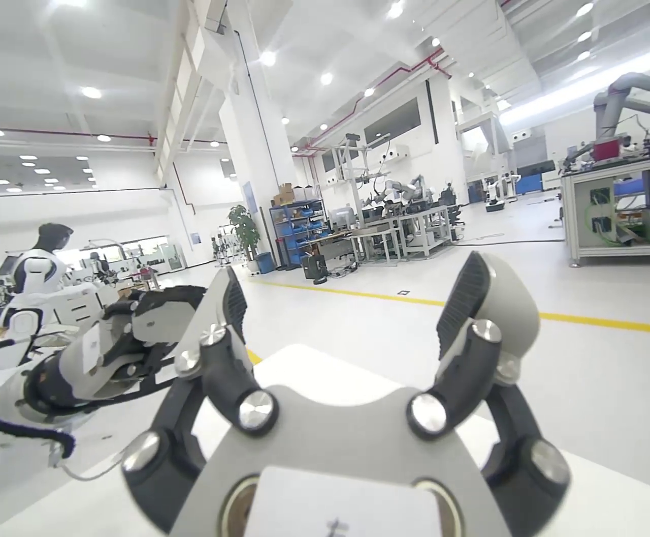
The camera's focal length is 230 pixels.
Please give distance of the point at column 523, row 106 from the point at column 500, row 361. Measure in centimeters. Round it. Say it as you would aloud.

Eight hundred forty-three centimetres.

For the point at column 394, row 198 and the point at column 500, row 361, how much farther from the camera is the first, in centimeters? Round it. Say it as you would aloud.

Four hundred eight centimetres.

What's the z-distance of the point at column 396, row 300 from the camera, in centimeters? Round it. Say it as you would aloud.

Two hundred fifty-four centimetres.

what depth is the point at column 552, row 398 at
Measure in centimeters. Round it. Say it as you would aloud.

One hundred six centimetres.

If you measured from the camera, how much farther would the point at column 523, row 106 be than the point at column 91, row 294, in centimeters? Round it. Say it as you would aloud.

Three hundred eighty-one centimetres.

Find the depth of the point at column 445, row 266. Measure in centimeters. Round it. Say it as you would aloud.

Three hundred thirty-one centimetres.

